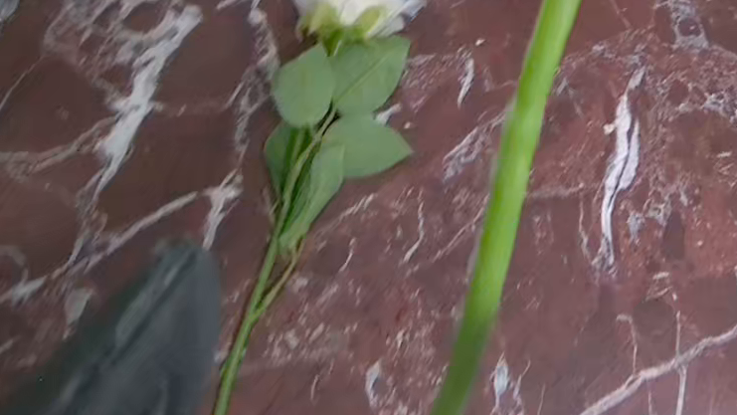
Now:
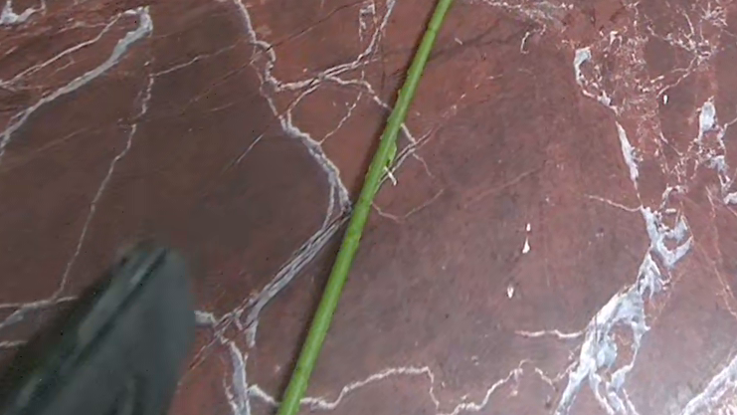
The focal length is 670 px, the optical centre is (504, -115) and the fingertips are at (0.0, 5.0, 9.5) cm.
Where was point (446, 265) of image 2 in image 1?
out of view
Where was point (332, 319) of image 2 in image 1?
out of view
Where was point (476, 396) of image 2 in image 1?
out of view
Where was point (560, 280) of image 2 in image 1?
out of view
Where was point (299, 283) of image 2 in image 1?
out of view
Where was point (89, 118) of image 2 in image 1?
out of view
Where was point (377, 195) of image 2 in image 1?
out of view
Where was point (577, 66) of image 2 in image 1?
[369, 389]
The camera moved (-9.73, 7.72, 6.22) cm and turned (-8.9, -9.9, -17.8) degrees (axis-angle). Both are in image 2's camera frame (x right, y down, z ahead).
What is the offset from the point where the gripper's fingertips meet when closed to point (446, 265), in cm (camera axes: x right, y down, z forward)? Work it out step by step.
Same point in image 1: out of view, so can't triangulate
Depth by eye ≈ 25.0 cm
Right of the camera ≈ -2.2 cm
Down from the camera ≈ 13.3 cm
From the fingertips = (right, down, depth) - fingertips = (-2.2, 13.3, 25.0) - (0.0, 5.0, 9.5) = (-2.2, 8.3, 15.5) cm
Between the fingers? no
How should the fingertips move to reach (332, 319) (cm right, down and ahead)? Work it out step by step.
Same point in image 1: out of view, so can't triangulate
Depth by eye ≈ 23.2 cm
Right of the camera ≈ -6.0 cm
Down from the camera ≈ 14.1 cm
From the fingertips = (right, down, depth) - fingertips = (-6.0, 14.1, 23.2) - (0.0, 5.0, 9.5) = (-6.0, 9.1, 13.7) cm
Between the fingers? no
